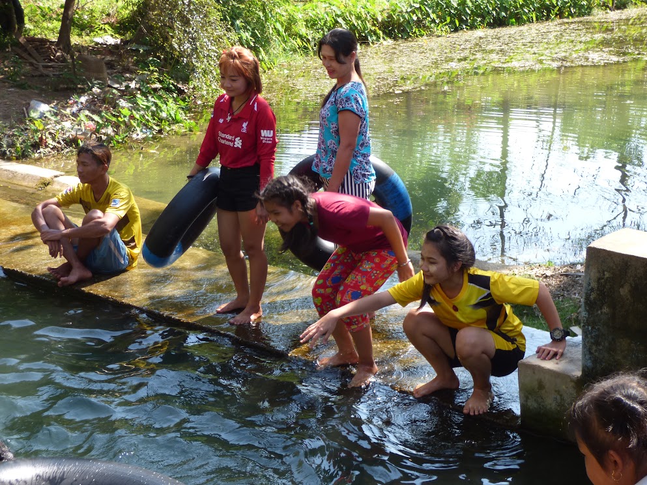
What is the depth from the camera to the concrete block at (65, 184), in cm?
785.2
